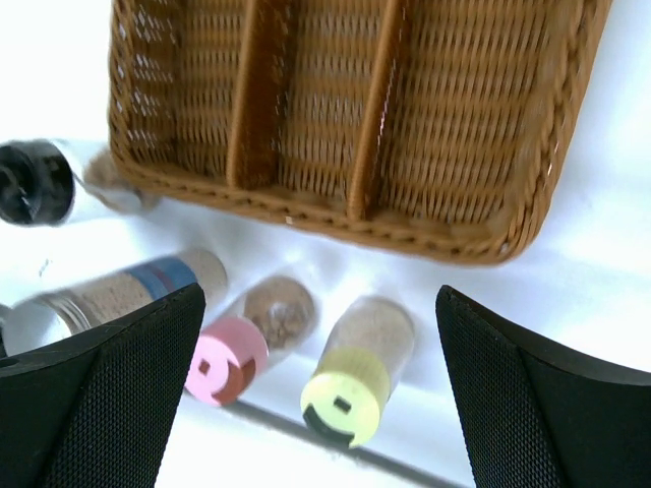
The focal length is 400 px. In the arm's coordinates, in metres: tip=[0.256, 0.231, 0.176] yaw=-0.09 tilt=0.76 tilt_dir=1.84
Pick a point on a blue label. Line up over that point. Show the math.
Blue label: at (166, 275)
Going straight down, the gripper lands at: (378, 246)
Gap right in the image ≈ -0.156 m
Gap up in the image ≈ -0.029 m
Image right, in the arm's axes = (cos(yaw), sin(yaw)) = (cos(-0.09), sin(-0.09)) = (0.996, -0.090)
Image up, in the arm's axes = (-sin(yaw), cos(yaw)) = (0.090, 0.996)
Move = gap right × image right + gap up × image up = -0.156 × (0.996, -0.090) + (-0.029) × (0.090, 0.996) = (-0.158, -0.015) m
Target = tip + move = (0.256, 0.231) + (-0.158, -0.015) = (0.098, 0.216) m
Distance to move = √((-0.158)² + (-0.015)²) = 0.159 m
Lined up before the move (within 0.02 m)? 0.159 ≥ 0.02, so no
